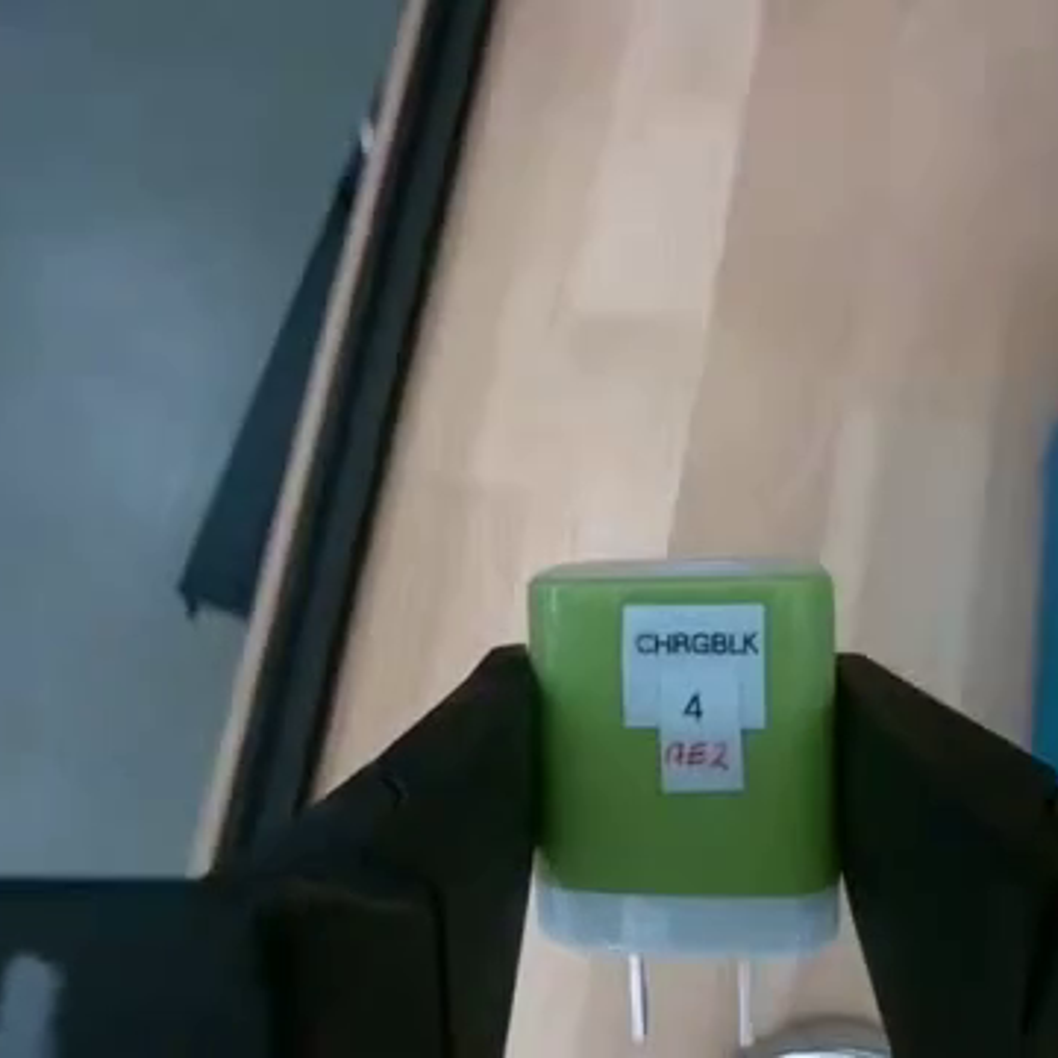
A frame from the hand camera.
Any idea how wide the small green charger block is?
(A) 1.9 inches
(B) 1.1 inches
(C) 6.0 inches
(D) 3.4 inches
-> B
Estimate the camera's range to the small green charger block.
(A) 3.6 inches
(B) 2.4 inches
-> A
